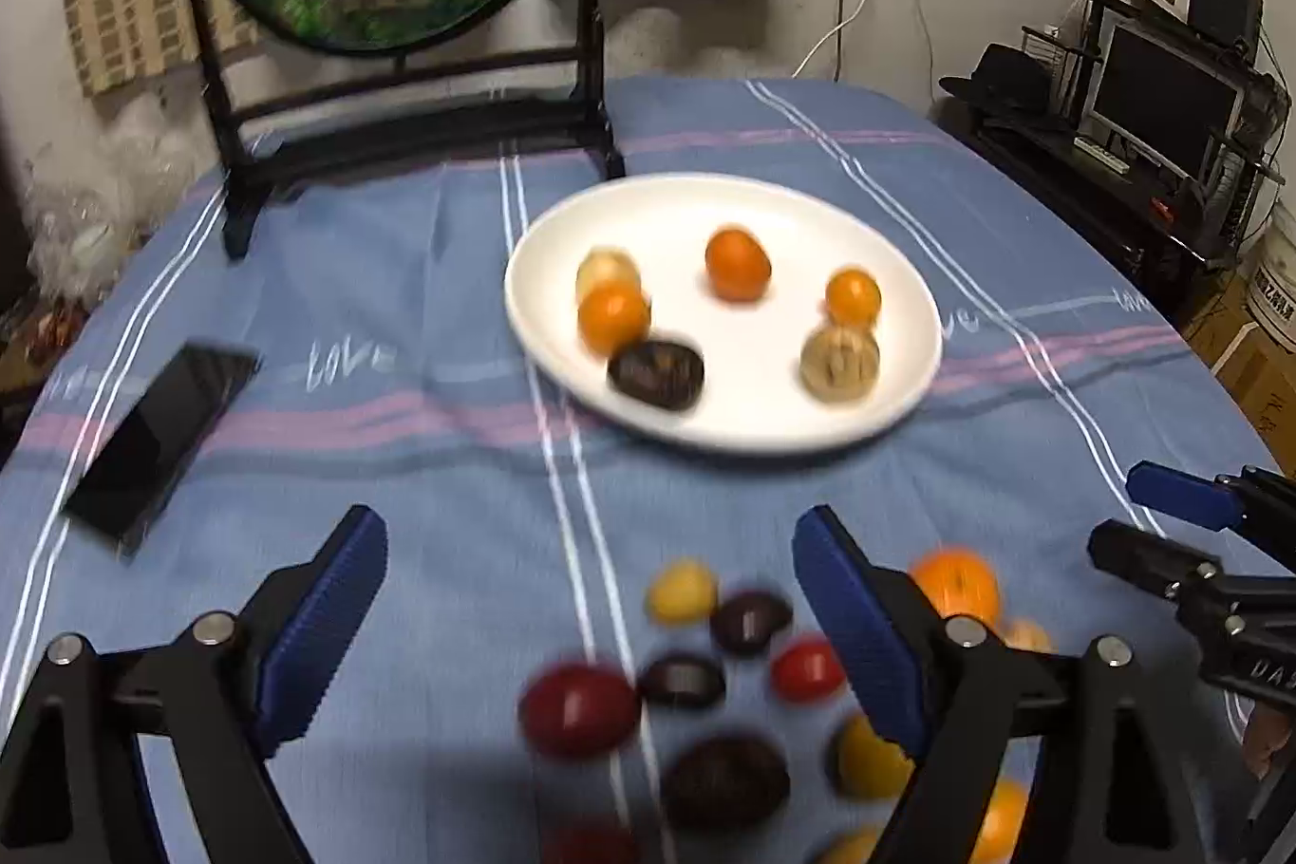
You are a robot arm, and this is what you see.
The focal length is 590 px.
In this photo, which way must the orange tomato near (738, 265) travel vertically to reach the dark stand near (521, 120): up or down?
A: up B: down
A
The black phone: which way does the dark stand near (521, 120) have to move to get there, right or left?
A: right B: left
B
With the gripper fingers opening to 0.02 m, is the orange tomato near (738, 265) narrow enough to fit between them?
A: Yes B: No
B
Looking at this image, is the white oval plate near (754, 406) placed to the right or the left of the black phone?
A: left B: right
B
